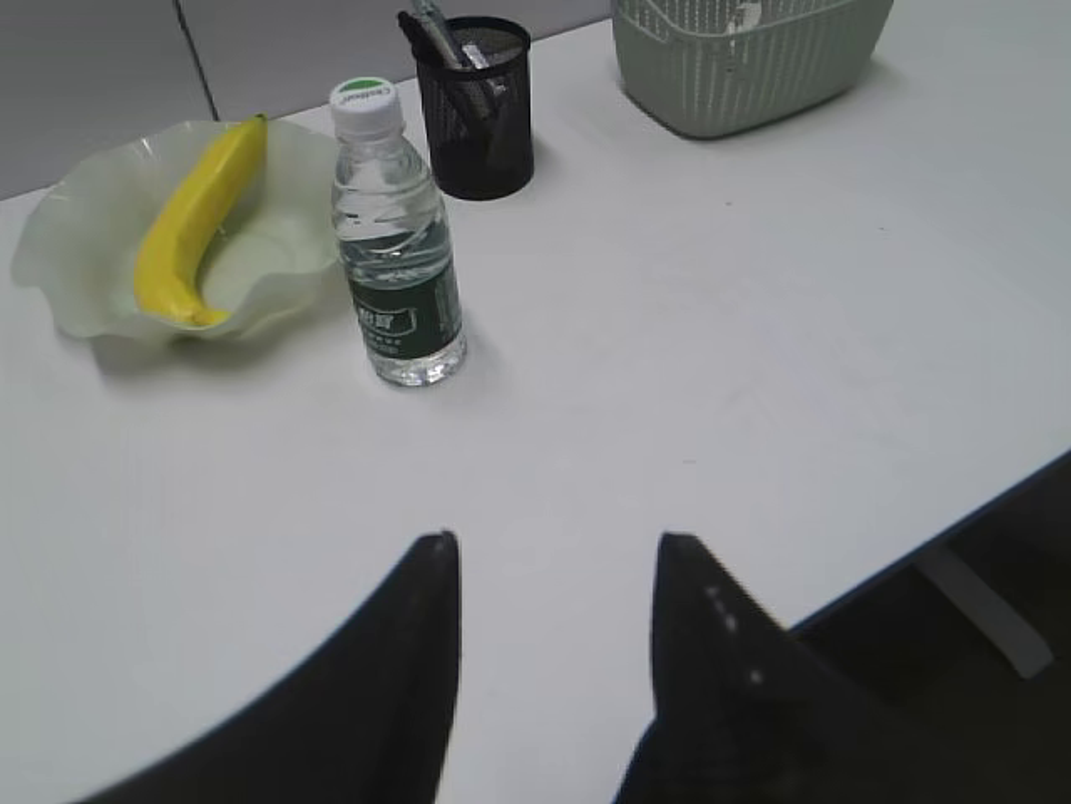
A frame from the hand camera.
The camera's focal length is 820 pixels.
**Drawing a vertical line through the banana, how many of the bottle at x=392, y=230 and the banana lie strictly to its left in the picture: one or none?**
none

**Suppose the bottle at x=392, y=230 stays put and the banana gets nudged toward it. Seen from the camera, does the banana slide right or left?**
right

